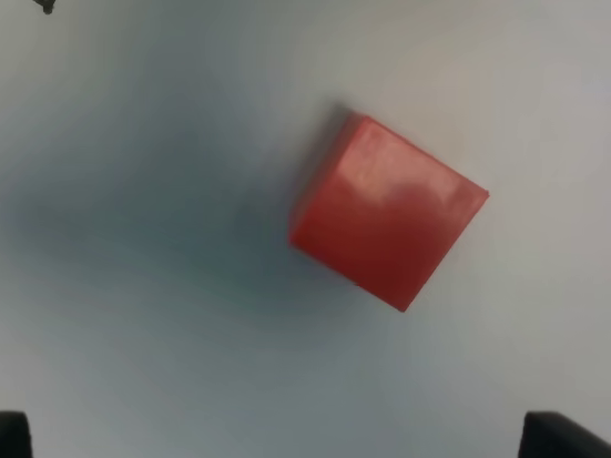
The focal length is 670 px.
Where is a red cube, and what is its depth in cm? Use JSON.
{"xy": [388, 212], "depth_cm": 18.1}
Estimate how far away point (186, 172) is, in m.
0.212
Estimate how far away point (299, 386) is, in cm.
22.7
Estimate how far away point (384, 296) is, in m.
0.186
